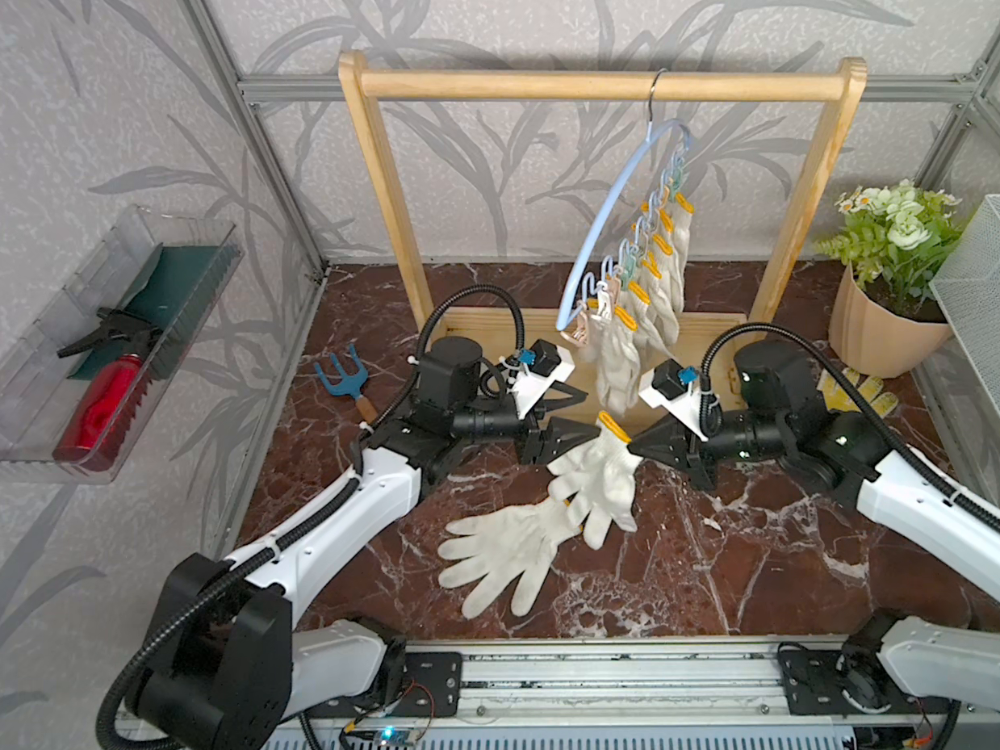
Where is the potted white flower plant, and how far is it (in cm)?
(885, 319), 90.9 cm
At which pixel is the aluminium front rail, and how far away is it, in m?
(596, 686), 0.764 m
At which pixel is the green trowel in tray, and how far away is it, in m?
(173, 270), 0.786 m
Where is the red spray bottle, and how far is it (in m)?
(99, 427), 0.574 m
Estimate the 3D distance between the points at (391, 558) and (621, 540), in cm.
33.3
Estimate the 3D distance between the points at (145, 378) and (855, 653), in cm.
82.2
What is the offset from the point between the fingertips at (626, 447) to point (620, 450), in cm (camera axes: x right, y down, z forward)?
-0.7, 0.6, 0.9
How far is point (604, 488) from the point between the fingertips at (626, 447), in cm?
7.5
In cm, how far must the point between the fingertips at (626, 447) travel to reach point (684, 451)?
7.9
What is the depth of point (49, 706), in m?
0.646
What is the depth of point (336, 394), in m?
1.025
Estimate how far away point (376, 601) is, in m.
0.820
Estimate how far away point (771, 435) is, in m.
0.616
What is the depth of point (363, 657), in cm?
61.3
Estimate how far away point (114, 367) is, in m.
0.625
